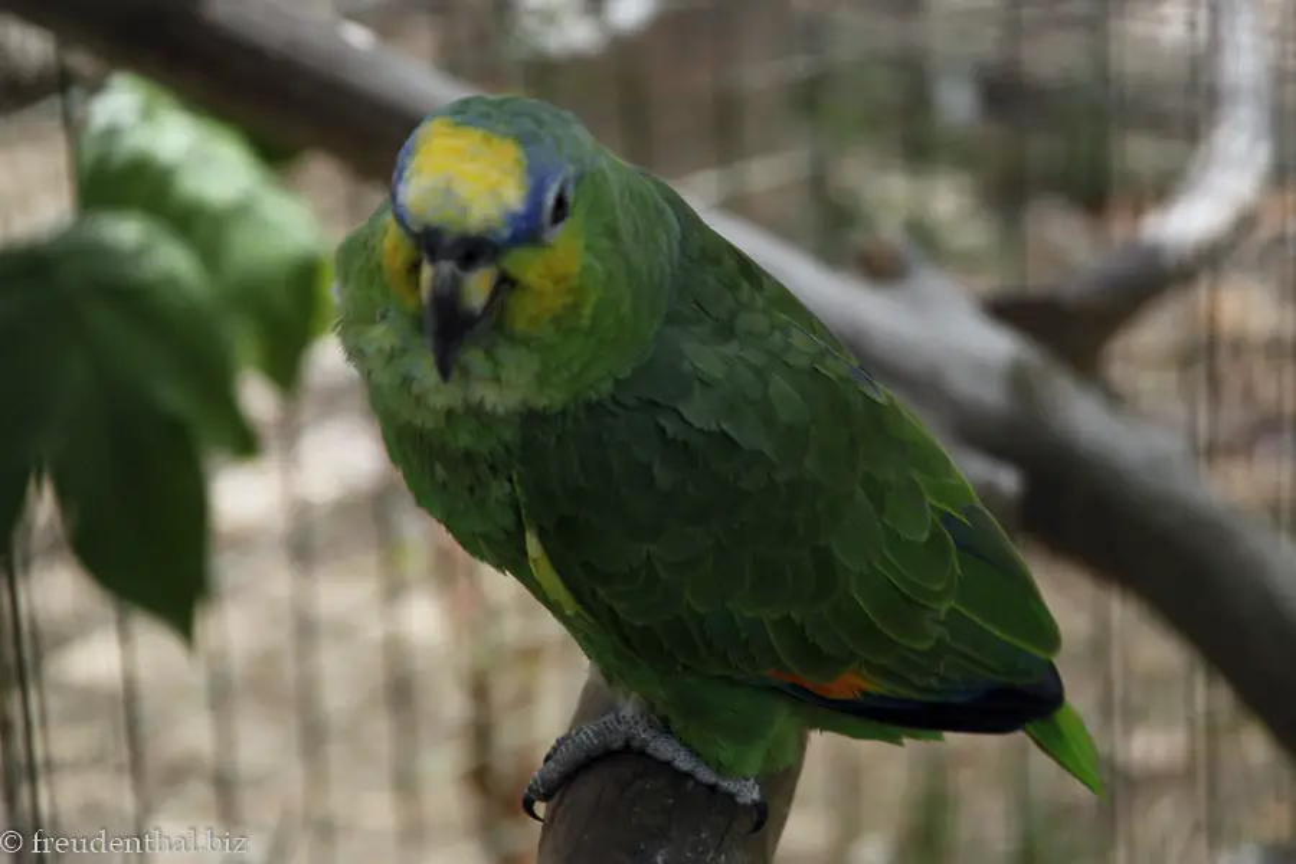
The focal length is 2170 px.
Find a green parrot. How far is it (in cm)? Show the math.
Pixel: (681, 464)
Opposite edges: (393, 187), (1096, 786)
Span in pixels = sqrt((1096 - 393)^2 + (786 - 187)^2) = 924 px
True span ≈ 24.3 cm
Depth = focal length * true span / span in pixels = 2170 * 24.3 / 924 = 57.1 cm
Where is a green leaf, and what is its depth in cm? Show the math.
Pixel: (210, 213)
Opposite edges: (104, 90), (317, 334)
Span in pixels = sqrt((317 - 104)^2 + (334 - 90)^2) = 324 px
True span ≈ 11.1 cm
Depth = focal length * true span / span in pixels = 2170 * 11.1 / 324 = 74.3 cm
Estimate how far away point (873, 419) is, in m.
0.600
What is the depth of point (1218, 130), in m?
0.963
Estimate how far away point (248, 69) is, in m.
0.801
